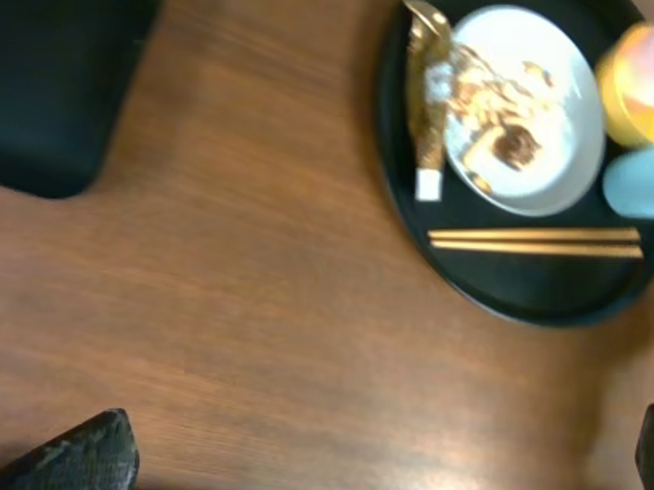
Which is closest to the camera between the spot at pixel (496, 330) and the spot at pixel (76, 255)? The spot at pixel (76, 255).
What distance separates the spot at pixel (290, 79) from the camera? 410 mm.
Estimate the real-world distance between the spot at pixel (496, 330) and the spot at pixel (76, 255). 331 mm.
Say the depth of the spot at pixel (324, 362). 401 mm.
From the camera, how far is the spot at pixel (398, 477)? 411 mm.
